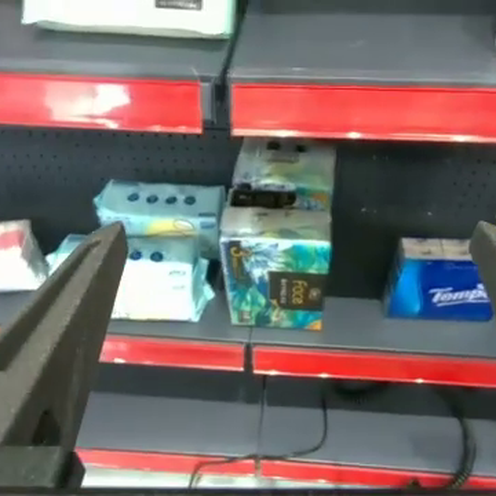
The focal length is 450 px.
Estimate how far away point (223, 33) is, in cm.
38.1
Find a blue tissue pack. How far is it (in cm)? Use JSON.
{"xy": [436, 291], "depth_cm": 62.3}
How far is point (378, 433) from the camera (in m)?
0.936
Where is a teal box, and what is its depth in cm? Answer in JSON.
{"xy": [273, 240], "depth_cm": 52.7}
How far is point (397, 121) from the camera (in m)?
0.354
